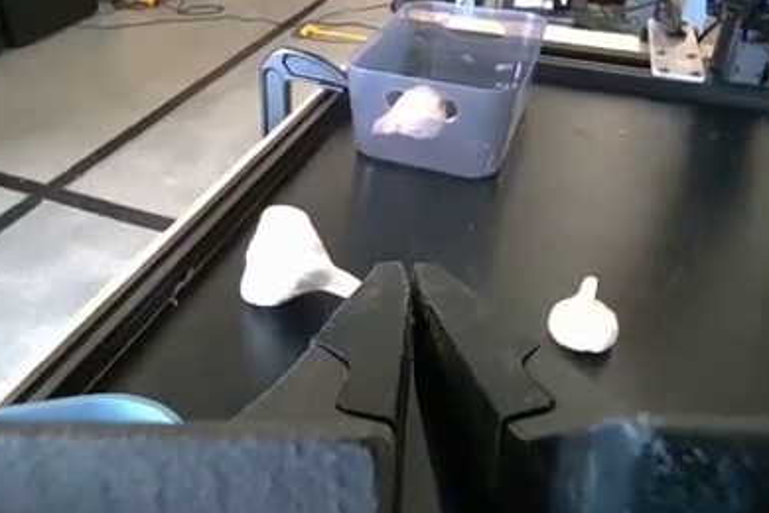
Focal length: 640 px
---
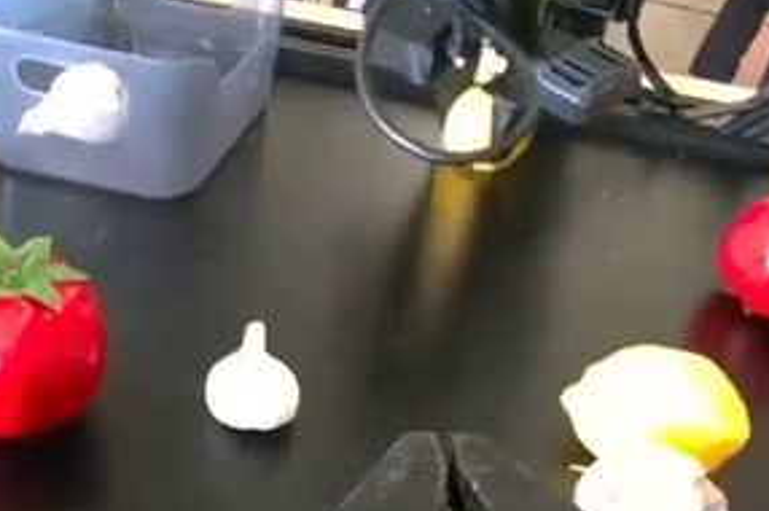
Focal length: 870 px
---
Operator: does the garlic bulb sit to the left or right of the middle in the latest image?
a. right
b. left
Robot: b
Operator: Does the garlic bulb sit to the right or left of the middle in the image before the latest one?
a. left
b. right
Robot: b
